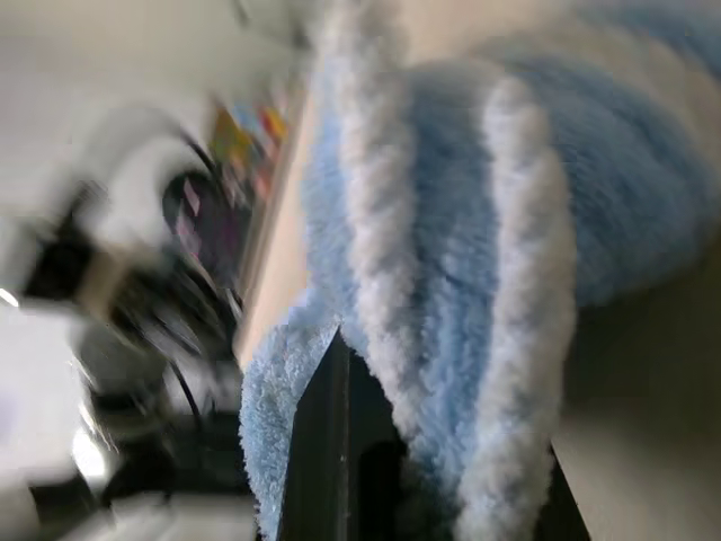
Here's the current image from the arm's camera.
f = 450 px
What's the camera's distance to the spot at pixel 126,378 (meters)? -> It's about 0.332 m away.
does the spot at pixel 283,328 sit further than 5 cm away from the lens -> yes
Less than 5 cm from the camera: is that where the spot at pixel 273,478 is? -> no
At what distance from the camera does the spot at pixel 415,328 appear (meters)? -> The camera is 0.060 m from the spot at pixel 415,328.
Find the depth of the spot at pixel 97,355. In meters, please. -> 0.301 m from the camera.
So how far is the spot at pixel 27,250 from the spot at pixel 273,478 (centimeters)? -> Around 20.9 cm, point to point.
